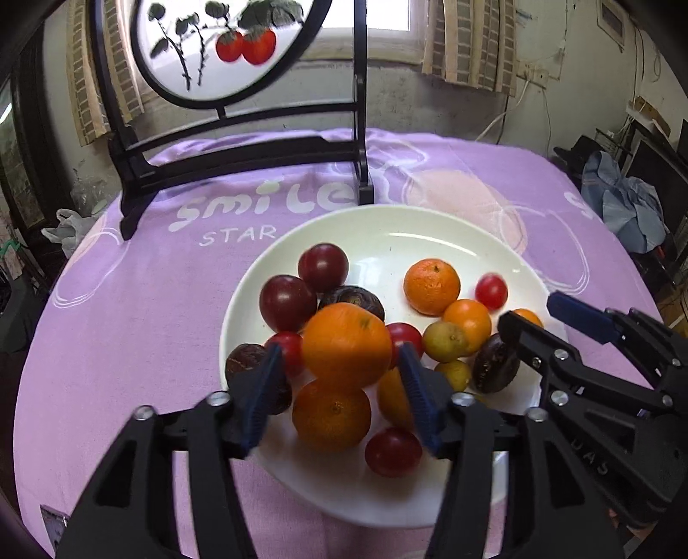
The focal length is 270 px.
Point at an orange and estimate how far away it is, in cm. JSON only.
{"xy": [431, 282], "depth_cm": 18.0}
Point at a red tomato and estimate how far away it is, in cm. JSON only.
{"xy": [392, 453], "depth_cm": 11.2}
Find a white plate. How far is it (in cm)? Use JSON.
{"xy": [383, 239], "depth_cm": 24.1}
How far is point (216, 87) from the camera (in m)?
0.22
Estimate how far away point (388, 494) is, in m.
0.11
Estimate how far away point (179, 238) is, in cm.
26.4
